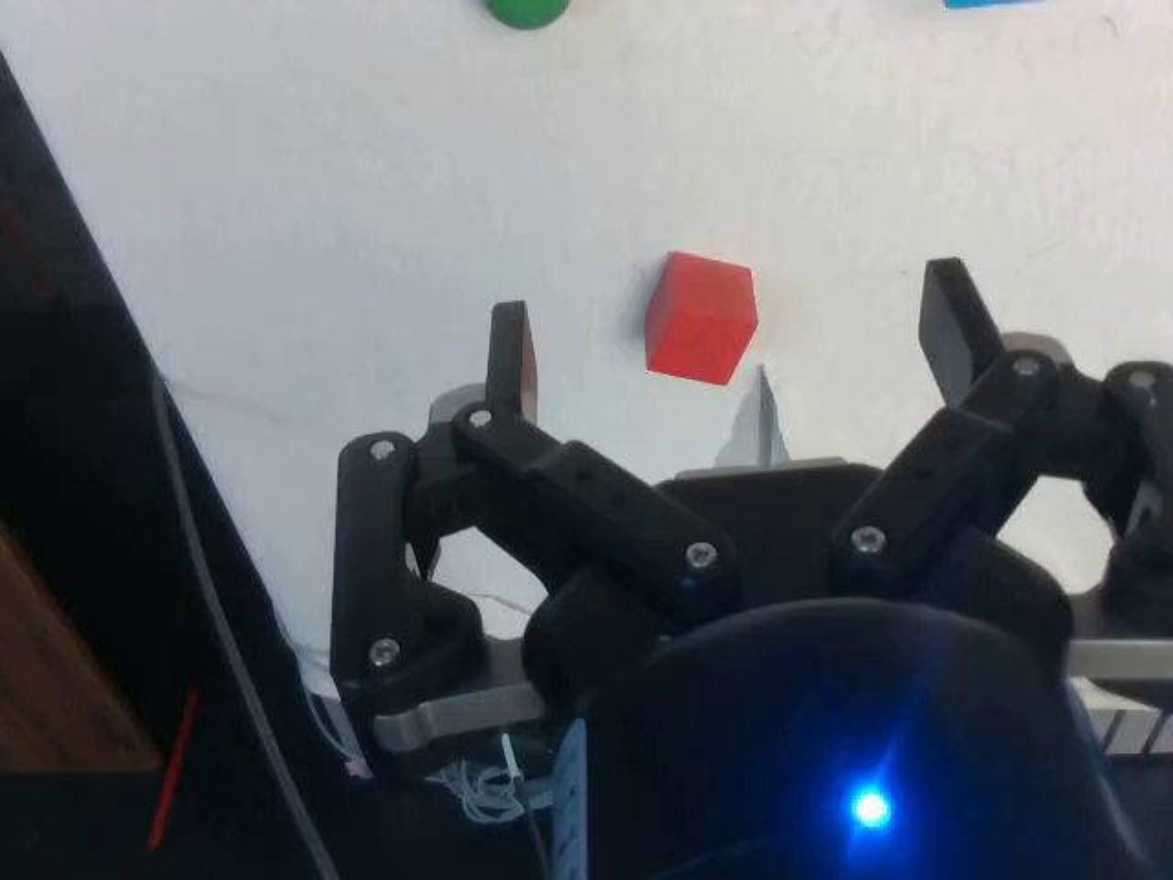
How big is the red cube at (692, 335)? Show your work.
True span ≈ 6.8 cm
Opposite edges: (682, 377), (710, 260)
Span in pixels = √((710 - 682)² + (377 - 260)²) = 120 px
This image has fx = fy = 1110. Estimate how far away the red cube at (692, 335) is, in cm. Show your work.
Distance = focal length · true span / span in pixels = 1110 · 6.8 / 120 = 62.9 cm
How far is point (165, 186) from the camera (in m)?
0.603
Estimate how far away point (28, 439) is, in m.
1.258
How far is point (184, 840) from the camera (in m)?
1.135
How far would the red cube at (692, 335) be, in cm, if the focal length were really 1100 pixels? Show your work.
Distance = focal length · true span / span in pixels = 1100 · 6.8 / 120 = 62.3 cm
